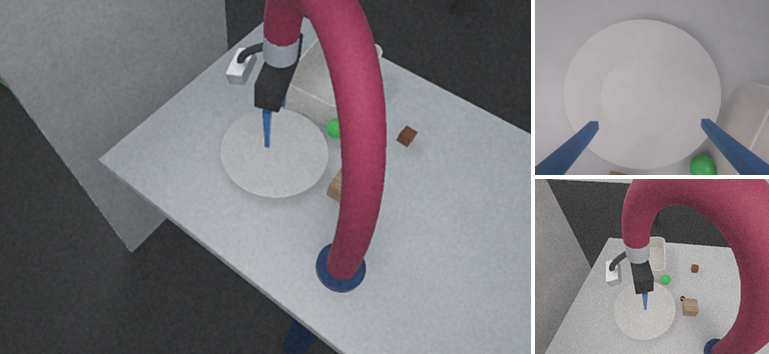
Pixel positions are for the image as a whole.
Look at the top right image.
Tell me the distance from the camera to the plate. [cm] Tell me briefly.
I'd estimate 21.0 cm.
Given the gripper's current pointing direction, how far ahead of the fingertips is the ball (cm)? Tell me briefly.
5.4 cm or so.
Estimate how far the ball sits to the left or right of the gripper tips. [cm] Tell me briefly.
Approximately 7.9 cm to the right.
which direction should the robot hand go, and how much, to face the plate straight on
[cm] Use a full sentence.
1.0 cm to the left and 0.9 cm up should do it.
